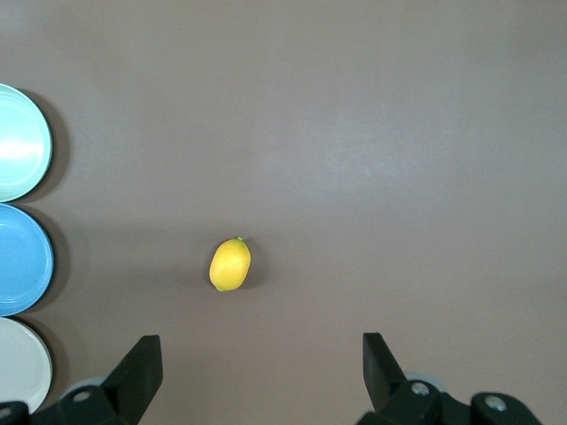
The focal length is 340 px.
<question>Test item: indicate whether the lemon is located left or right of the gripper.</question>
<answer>left</answer>
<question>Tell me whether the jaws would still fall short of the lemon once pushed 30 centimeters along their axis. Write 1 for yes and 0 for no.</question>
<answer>1</answer>
